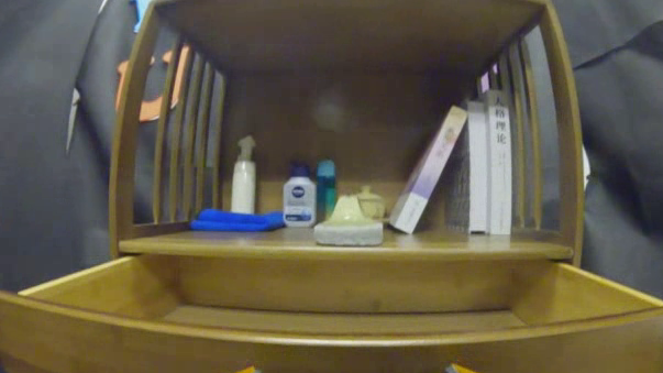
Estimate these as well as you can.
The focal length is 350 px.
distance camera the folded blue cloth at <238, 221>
55.7 cm.
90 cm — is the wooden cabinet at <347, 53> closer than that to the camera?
Yes
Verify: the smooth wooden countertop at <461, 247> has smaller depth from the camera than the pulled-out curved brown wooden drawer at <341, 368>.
No
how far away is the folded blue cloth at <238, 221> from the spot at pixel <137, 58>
Approximately 33.3 cm.
